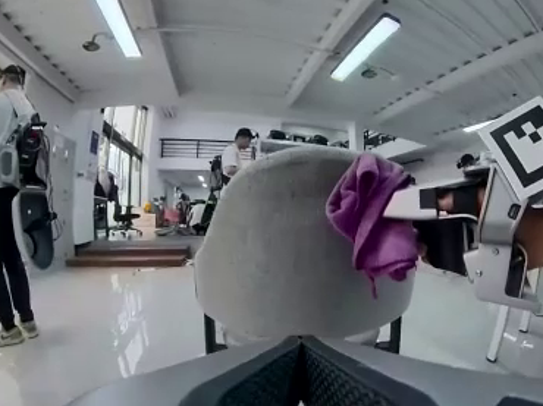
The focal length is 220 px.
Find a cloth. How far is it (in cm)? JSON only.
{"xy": [372, 217], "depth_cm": 22.5}
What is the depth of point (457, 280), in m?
2.38
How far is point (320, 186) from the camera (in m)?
0.26
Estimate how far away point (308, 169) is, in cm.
25.3
